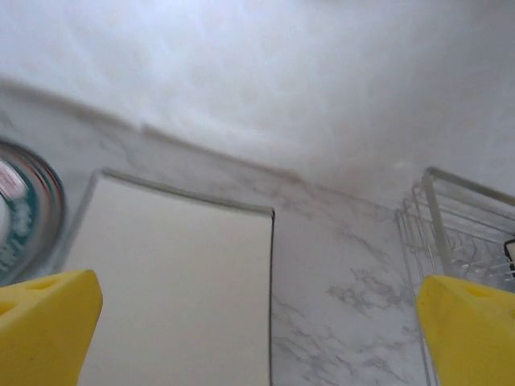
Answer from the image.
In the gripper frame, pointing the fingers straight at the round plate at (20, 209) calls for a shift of 23.0 centimeters left and 8.9 centimeters down.
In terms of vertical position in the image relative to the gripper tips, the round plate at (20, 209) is further up.
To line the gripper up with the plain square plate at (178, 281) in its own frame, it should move 9.0 centimeters left and 18.4 centimeters down.
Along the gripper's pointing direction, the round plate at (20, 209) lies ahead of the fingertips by 17.9 centimeters.
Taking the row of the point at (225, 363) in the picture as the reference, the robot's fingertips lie above it.
